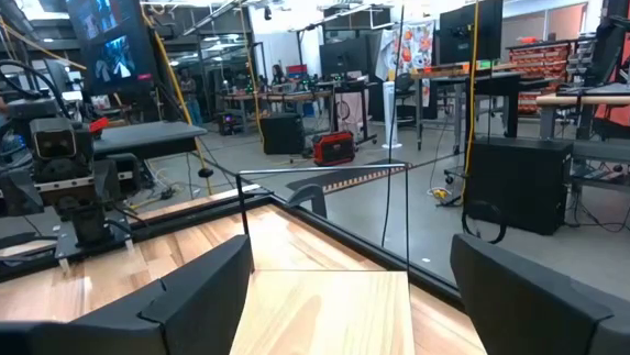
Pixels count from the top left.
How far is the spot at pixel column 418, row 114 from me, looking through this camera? Maybe 4.8 meters.
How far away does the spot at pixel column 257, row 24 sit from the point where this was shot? It's roughly 5.4 meters from the lens.
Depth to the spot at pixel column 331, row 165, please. I'd say 4.4 meters.
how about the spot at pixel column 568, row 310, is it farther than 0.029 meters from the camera yes
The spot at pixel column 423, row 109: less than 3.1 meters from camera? no
